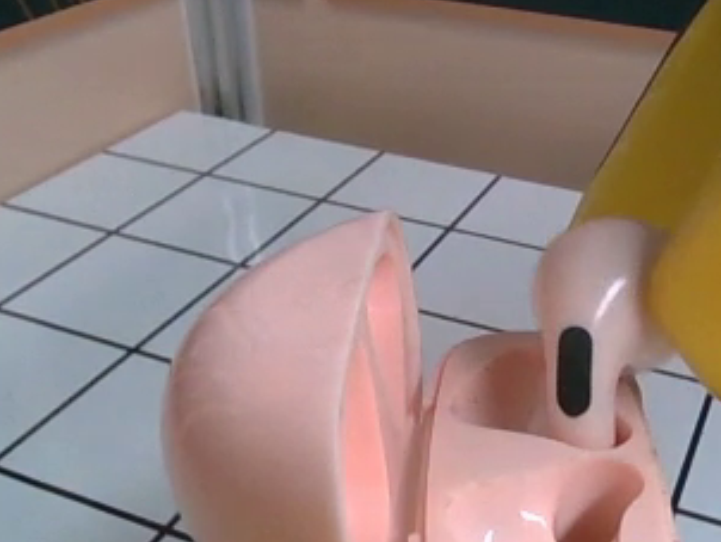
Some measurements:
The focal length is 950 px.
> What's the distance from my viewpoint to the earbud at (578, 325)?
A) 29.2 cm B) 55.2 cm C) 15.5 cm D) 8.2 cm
D
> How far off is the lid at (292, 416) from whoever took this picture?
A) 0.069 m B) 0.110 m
A
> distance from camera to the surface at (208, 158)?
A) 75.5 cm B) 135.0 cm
A
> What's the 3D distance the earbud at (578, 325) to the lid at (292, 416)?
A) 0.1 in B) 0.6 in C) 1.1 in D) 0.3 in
C
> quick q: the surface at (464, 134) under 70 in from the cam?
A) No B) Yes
B
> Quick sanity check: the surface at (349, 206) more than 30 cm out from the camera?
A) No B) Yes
B
